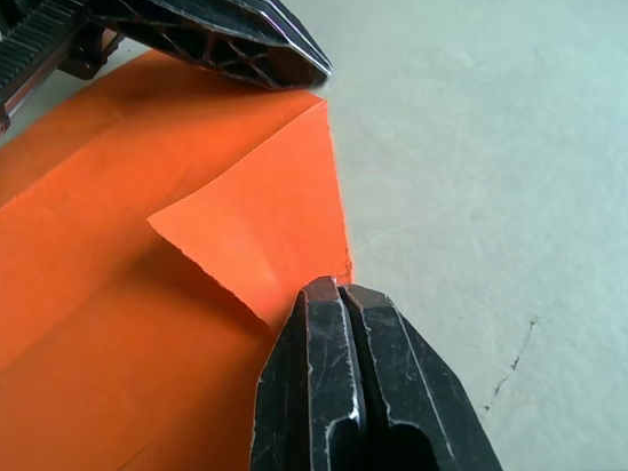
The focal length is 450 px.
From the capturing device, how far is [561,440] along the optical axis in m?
0.090

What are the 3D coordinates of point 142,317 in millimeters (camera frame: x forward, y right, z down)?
(102, -40, 19)

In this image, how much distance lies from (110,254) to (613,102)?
15.6cm

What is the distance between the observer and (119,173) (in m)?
0.133

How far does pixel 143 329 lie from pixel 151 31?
8.9 cm

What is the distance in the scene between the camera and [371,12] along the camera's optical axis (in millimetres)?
178

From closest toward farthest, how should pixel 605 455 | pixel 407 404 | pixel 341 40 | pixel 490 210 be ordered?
pixel 407 404 < pixel 605 455 < pixel 490 210 < pixel 341 40

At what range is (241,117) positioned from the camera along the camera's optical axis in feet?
0.480

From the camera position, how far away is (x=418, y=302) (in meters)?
0.109

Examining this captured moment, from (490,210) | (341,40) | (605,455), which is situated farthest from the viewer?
(341,40)

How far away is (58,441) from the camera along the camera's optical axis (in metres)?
0.089

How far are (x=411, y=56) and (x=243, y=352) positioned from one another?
121 millimetres

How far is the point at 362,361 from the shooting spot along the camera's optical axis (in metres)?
0.070

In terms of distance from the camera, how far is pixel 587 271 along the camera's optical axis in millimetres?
111

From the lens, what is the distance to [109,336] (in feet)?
0.330

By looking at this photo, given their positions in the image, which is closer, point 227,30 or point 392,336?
point 392,336

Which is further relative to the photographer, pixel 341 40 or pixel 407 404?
pixel 341 40

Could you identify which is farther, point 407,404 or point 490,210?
point 490,210

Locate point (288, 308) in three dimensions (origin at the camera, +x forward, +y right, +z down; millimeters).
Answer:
(101, -6, 16)

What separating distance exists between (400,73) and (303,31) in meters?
0.037

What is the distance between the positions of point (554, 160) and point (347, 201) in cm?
6.2

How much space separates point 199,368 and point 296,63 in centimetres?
9.6

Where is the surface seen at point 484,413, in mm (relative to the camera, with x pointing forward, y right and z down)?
(94, 36, 38)
